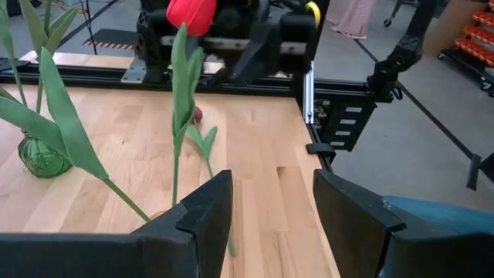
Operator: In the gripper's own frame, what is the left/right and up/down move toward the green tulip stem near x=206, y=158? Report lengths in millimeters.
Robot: left 91, down 135
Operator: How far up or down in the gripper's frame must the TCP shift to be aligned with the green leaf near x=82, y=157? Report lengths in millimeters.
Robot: down 22
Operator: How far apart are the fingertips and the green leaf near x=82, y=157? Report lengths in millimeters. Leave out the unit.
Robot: 161
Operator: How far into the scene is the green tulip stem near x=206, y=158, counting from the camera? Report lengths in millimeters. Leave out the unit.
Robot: 471
